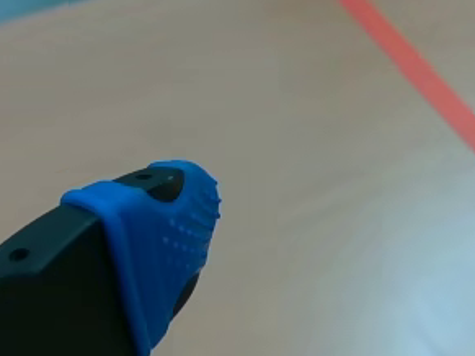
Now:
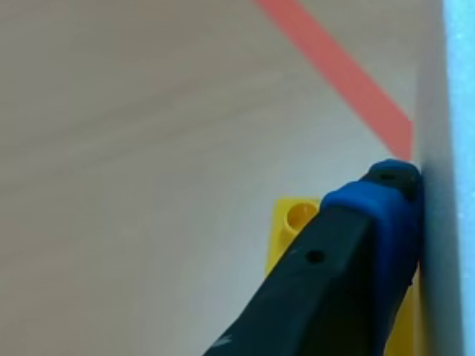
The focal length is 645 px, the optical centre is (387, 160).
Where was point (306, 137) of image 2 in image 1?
[464, 202]
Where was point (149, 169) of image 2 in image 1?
[350, 228]
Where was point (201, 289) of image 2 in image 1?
[394, 319]
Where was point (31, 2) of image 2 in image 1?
[255, 99]
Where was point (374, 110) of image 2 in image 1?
out of view
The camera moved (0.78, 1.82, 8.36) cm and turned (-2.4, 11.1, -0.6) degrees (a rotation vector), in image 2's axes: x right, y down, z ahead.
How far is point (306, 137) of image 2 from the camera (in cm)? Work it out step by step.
In image 1: (464, 202)
Lens distortion: small
Corrected for the turn = (464, 202) rotated by (2.4, -11.1, 0.6) degrees = (338, 175)
Parallax in y = 175 - 137 = 38 px
Pixels from centre = 175 - 160 = 15 px
Depth = (focal length * move down - pixels from centre * move ahead) / parallax = (645 * 1.82 - 15 * 8.36) / 38 = (1173.9 - 125.4) / 38 = 1048.5 / 38 = 27.6 cm
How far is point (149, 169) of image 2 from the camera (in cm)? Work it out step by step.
In image 1: (350, 228)
Lens distortion: small
Corrected for the turn = (350, 228) rotated by (2.4, -11.1, 0.6) degrees = (221, 201)
Parallax in x = 221 - 149 = 72 px
Pixels from centre = 221 - 387 = -166 px
Depth = (focal length * move right - pixels from centre * move ahead) / parallax = (645 * 0.78 - (-166) * 8.36) / 72 = (503.1 - (-1387.76)) / 72 = 1890.86 / 72 = 26.3 cm
